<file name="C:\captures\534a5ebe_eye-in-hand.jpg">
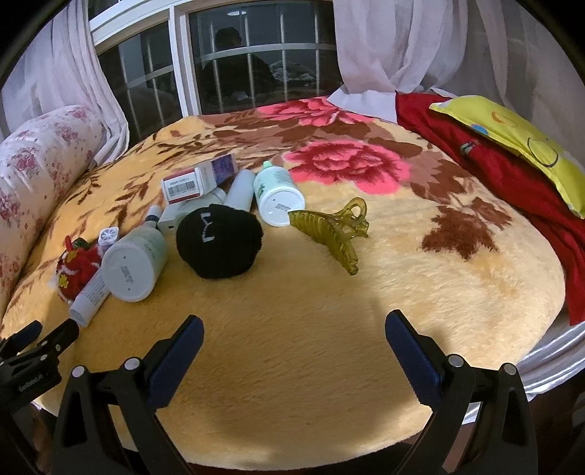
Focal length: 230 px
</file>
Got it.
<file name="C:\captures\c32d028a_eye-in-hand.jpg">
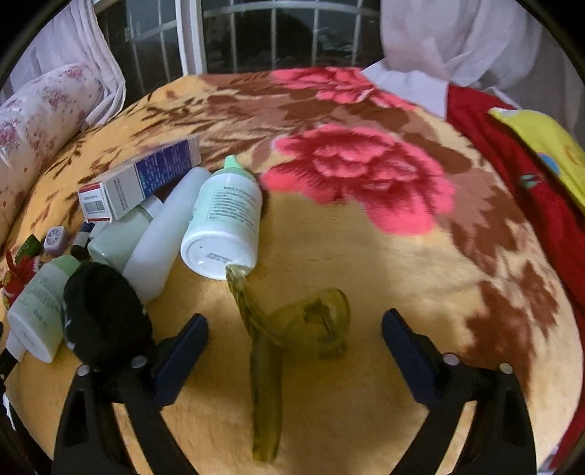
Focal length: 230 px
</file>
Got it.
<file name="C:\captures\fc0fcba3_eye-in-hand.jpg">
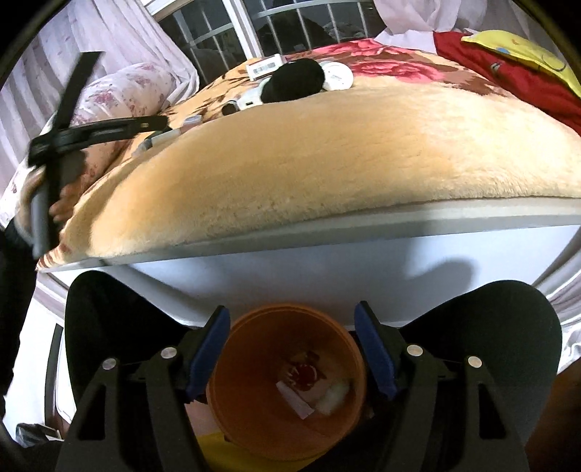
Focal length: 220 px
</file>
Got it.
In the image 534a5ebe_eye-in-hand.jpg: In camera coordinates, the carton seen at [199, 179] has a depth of 197 mm.
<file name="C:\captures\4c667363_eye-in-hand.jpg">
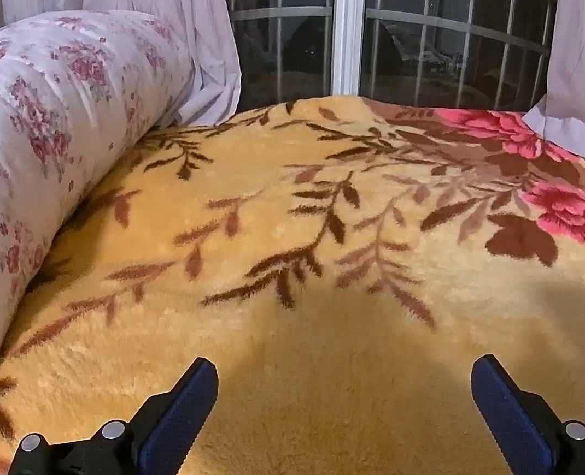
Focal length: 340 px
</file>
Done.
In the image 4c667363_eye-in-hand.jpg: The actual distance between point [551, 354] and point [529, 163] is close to 442 mm.
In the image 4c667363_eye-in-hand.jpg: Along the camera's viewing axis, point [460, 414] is 138 mm out.
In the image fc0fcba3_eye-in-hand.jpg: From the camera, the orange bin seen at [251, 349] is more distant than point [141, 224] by 217 mm.
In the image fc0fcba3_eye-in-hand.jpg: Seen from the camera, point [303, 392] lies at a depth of 441 mm.
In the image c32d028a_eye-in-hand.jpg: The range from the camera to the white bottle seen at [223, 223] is 115 mm.
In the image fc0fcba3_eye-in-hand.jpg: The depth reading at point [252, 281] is 287 mm.
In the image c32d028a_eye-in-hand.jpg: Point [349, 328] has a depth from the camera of 114 mm.
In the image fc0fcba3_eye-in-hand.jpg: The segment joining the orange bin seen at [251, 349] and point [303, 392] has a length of 183 mm.
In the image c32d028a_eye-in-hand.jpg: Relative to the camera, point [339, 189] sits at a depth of 191 mm.
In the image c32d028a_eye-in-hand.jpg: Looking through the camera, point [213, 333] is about 114 mm away.
